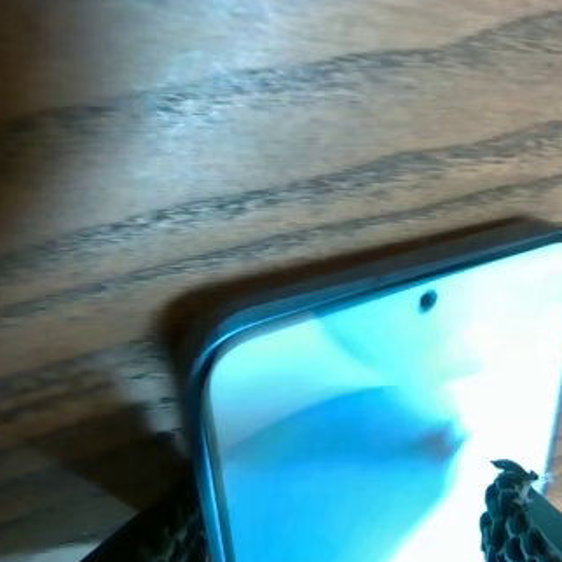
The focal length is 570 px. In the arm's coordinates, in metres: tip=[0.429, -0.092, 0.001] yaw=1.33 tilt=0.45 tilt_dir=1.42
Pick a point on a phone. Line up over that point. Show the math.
Phone: pixel (377, 376)
Going straight down, the gripper lands at: (314, 500)
Error right in the picture ≈ 0.011 m
Error up in the picture ≈ 0.021 m
Picture right, in the arm's axes = (cos(yaw), sin(yaw)) = (cos(1.33), sin(1.33)) = (0.238, 0.971)
Picture up, in the arm's axes = (-sin(yaw), cos(yaw)) = (-0.971, 0.238)
Move = error right * picture right + error up * picture up = 0.011 * (0.238, 0.971) + 0.021 * (-0.971, 0.238) = (-0.018, 0.016) m
New position = tip + move = (0.429, -0.092) + (-0.018, 0.016) = (0.411, -0.076) m
Length of the move = sqrt((-0.018)^2 + 0.016^2) = 0.024 m
Already lined up (within 0.02 m)? 0.024 >= 0.02, so no
